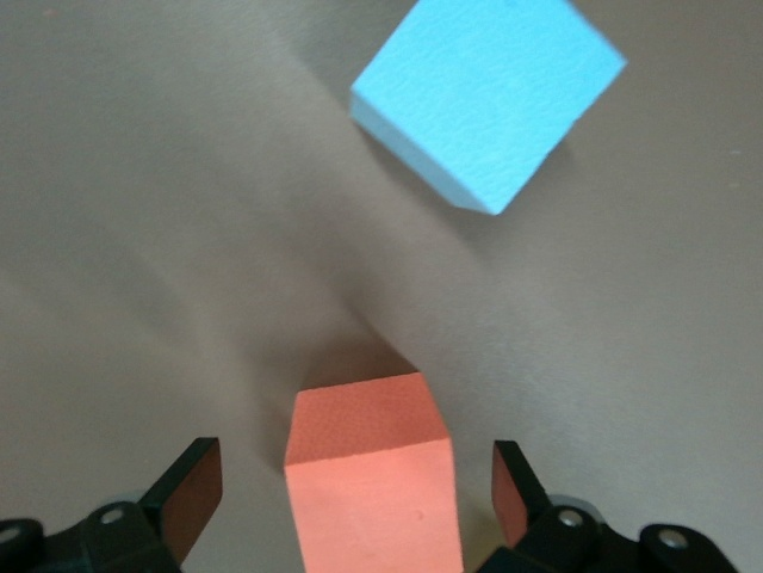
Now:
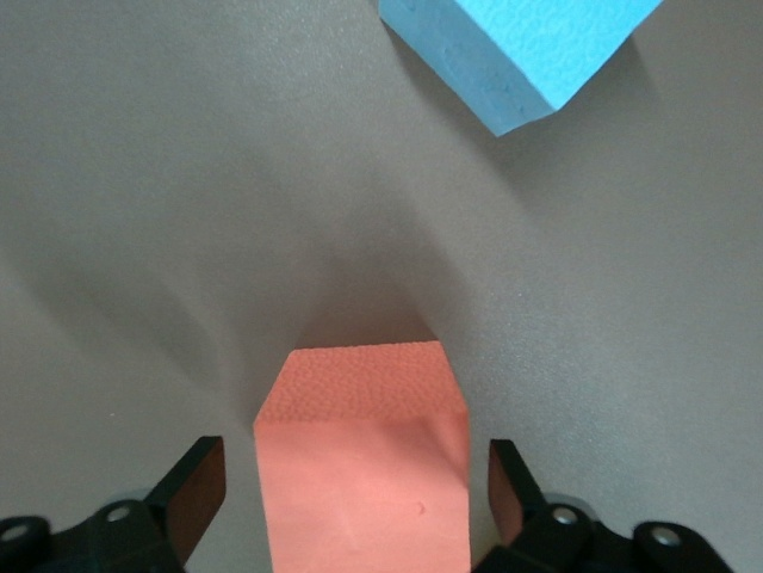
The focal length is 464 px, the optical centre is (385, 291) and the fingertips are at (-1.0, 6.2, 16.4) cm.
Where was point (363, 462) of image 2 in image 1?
[371, 484]
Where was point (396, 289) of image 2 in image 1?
[379, 334]
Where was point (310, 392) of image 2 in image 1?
[323, 431]
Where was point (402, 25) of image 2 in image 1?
[370, 129]
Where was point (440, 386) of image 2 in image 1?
[426, 416]
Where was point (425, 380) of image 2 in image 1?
[413, 411]
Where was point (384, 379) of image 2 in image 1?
[380, 413]
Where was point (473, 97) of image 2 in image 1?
[434, 182]
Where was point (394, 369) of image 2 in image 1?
[387, 403]
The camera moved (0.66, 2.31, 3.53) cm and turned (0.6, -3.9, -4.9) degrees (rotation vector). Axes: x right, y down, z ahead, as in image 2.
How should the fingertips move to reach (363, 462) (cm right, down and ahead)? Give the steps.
In image 1: (371, 484)
Lens distortion: small
Without the rotation = (371, 484) rotated by (-0.6, 3.9, 4.9) degrees = (386, 489)
Disparity in y = 489 - 462 = 27 px
Pixels from centre = 489 - 291 = 198 px
Depth = (focal length * move down - pixels from centre * move ahead) / disparity = (464 * 2.31 - 198 * 3.53) / 27 = (1071.84 - 698.94) / 27 = 372.9 / 27 = 13.8 cm
Right of the camera = (x - centre x) * depth / focal length = (363 - 385) * 13.8 / 464 = -0.7 cm
Down from the camera = (y - centre y) * depth / focal length = (462 - 291) * 13.8 / 464 = 5.1 cm
Offset = (right, down, depth) - fingertips = (-0.7, 5.1, 13.8) - (-1.0, 6.2, 16.4) = (0.3, -1.1, -2.6) cm
If I closed now, would that point be between the fingertips? maybe
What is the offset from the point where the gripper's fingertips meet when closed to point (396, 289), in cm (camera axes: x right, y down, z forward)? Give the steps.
In image 1: (379, 334)
Lens distortion: small
Without the rotation = (379, 334) rotated by (-0.6, 3.9, 4.9) degrees = (407, 340)
Disparity in y = 340 - 289 = 51 px
Pixels from centre = 340 - 291 = 49 px
Depth = (focal length * move down - pixels from centre * move ahead) / disparity = (464 * 2.31 - 49 * 3.53) / 51 = (1071.84 - 172.97) / 51 = 898.87 / 51 = 17.6 cm
Right of the camera = (x - centre x) * depth / focal length = (396 - 385) * 17.6 / 464 = 0.4 cm
Down from the camera = (y - centre y) * depth / focal length = (289 - 291) * 17.6 / 464 = -0.1 cm
Offset = (right, down, depth) - fingertips = (0.4, -0.1, 17.6) - (-1.0, 6.2, 16.4) = (1.4, -6.3, 1.2) cm
If I closed now, would that point be between the fingertips? no
